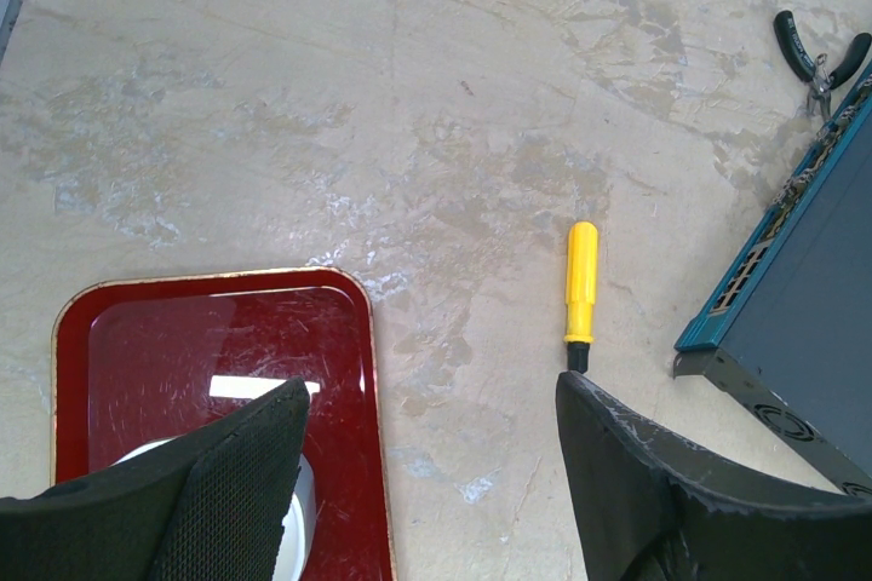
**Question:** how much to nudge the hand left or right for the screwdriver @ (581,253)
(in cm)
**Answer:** My estimate is 8.5 cm to the right.

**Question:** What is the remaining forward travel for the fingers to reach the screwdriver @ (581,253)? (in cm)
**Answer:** Roughly 16.8 cm.

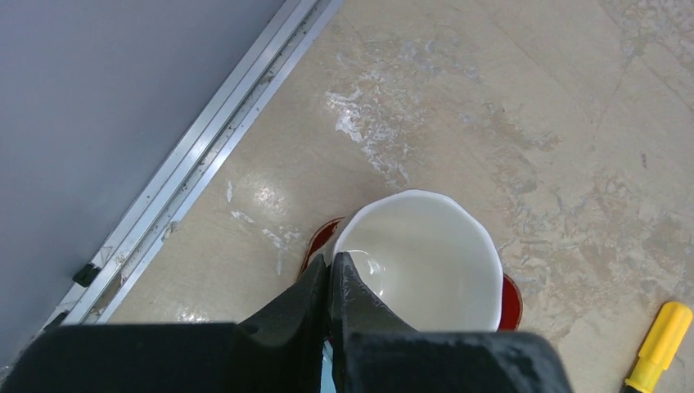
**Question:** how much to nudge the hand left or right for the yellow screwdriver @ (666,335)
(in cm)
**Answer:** My estimate is 26.5 cm to the right.

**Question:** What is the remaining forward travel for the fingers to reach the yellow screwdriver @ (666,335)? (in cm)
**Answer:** Roughly 2.9 cm.

